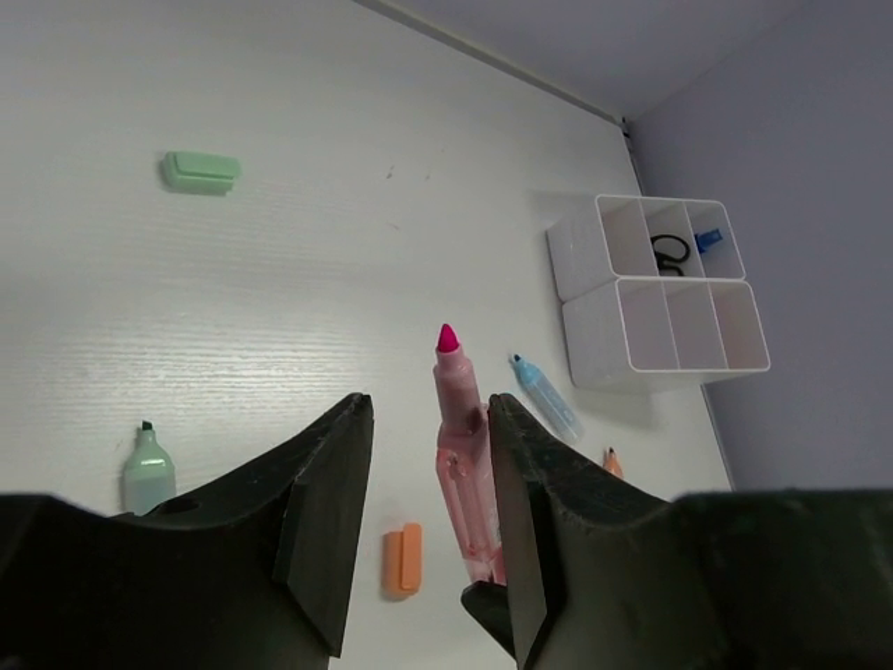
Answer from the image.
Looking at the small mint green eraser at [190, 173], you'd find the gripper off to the right in this shot.
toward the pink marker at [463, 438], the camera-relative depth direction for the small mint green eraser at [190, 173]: closer
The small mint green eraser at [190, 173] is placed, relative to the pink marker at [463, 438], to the left in this shot.
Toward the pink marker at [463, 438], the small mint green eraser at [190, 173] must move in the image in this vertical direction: down.
